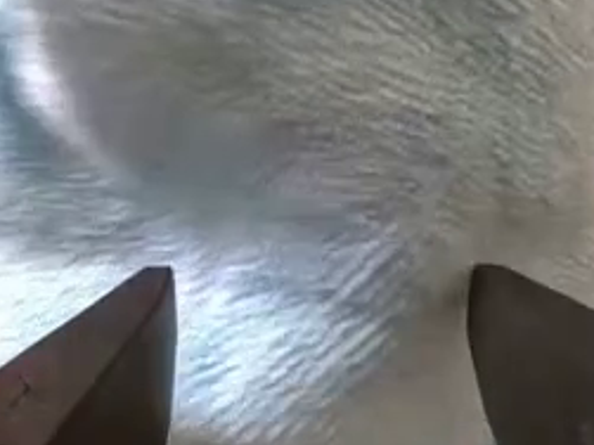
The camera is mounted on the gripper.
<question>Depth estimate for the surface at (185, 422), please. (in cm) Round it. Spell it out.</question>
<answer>twelve centimetres</answer>
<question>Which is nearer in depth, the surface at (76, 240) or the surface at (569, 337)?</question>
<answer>the surface at (569, 337)</answer>
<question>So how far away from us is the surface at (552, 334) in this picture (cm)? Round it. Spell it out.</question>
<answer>eight centimetres</answer>
